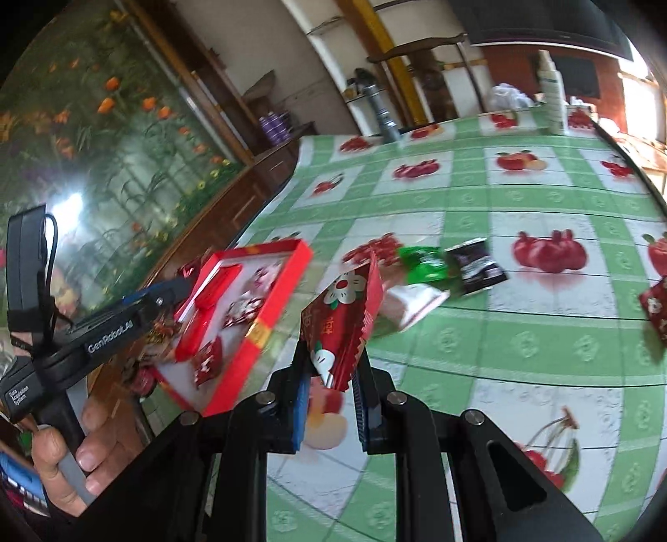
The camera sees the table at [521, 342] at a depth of 15.4 centimetres.
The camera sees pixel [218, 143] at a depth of 124.6 centimetres.
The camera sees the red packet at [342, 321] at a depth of 10.7 centimetres.
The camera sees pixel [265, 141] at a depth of 147.4 centimetres.
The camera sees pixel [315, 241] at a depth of 38.4 centimetres.
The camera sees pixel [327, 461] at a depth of 16.7 centimetres.
